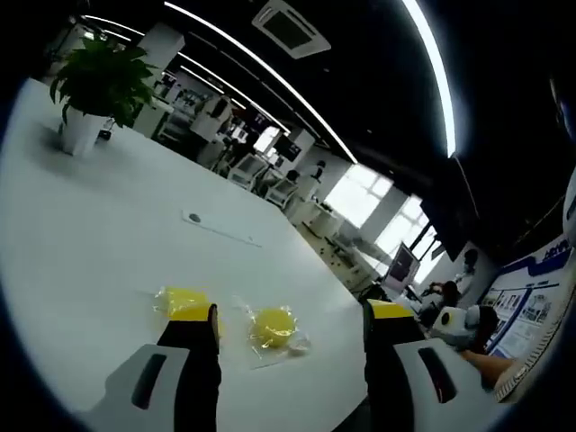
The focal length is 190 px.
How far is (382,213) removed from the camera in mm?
4989

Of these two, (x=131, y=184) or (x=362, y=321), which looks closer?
(x=131, y=184)

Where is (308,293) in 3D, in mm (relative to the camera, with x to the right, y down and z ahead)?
(54, 250, 574)

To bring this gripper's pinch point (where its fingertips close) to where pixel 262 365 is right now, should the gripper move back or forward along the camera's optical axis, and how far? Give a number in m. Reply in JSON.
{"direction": "forward", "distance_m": 0.120}

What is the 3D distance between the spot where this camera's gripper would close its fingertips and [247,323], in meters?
0.26

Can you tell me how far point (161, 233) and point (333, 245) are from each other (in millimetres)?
5160

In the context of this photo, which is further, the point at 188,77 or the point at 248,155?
the point at 188,77

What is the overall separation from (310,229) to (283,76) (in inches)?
157.47

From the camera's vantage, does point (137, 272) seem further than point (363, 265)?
No

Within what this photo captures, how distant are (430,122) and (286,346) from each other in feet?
10.49

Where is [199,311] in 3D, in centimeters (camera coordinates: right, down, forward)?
(-4.8, 5.0, 8.3)

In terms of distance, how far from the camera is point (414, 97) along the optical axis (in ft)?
5.99

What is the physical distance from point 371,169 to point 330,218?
2241 mm

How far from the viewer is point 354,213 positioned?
17.977ft

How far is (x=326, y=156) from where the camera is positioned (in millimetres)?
6613

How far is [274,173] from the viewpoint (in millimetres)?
3914

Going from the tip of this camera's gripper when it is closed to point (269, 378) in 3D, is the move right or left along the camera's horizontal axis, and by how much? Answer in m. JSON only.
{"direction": "left", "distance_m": 0.033}

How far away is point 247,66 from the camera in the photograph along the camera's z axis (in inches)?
157.59

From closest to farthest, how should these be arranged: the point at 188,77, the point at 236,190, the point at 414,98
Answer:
the point at 236,190 < the point at 414,98 < the point at 188,77

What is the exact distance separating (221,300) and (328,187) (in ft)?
19.96

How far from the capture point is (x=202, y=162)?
278.2cm

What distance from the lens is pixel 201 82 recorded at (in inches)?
178.94

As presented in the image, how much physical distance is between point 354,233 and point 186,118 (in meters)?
4.96

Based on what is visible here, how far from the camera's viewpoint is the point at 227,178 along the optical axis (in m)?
2.62

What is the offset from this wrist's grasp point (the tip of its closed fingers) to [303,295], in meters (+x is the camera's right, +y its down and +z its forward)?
(0.040, 0.195, 0.427)

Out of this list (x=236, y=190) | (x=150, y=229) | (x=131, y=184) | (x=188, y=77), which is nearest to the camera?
(x=150, y=229)

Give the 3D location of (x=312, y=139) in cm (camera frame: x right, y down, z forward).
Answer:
(78.5, -279.7, 663.4)
